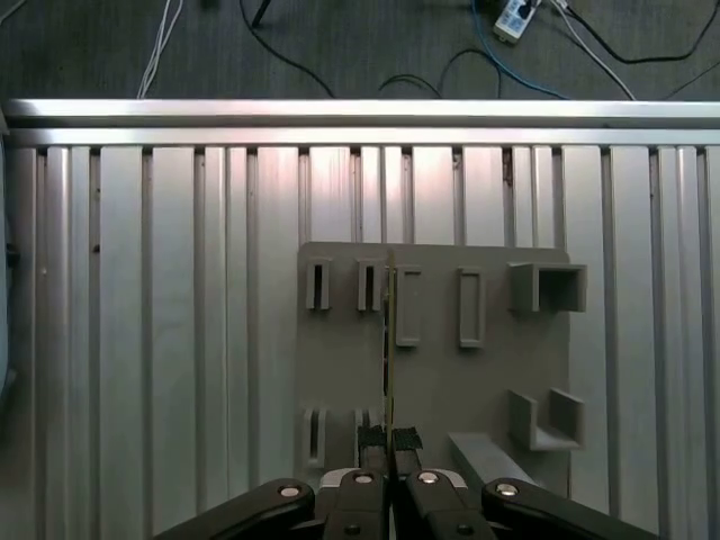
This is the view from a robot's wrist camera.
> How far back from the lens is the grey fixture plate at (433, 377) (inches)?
13.2 inches
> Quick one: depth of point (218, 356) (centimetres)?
33.7 centimetres
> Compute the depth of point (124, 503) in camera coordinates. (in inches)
13.0 inches
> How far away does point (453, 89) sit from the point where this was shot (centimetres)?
121.3 centimetres
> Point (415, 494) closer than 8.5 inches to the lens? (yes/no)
yes
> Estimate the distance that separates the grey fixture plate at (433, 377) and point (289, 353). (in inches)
4.3 inches
